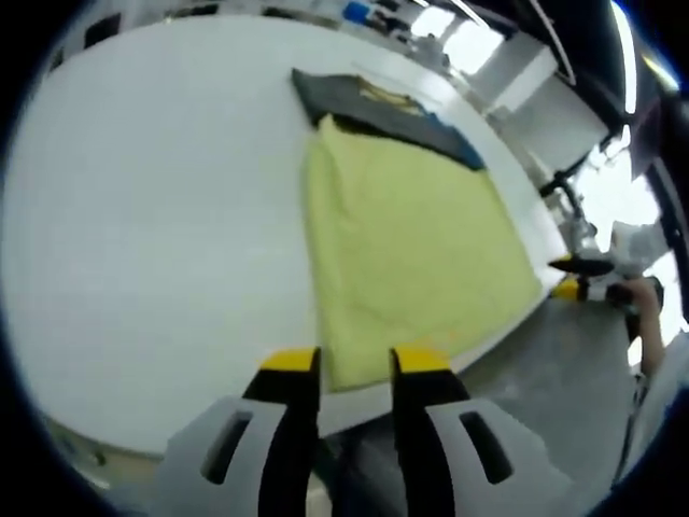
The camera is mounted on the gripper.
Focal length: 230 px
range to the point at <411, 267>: 18.2 centimeters
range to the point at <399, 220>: 19.9 centimeters
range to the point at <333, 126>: 21.8 centimeters
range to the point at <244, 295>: 12.0 centimeters
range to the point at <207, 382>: 8.8 centimeters
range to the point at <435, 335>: 16.3 centimeters
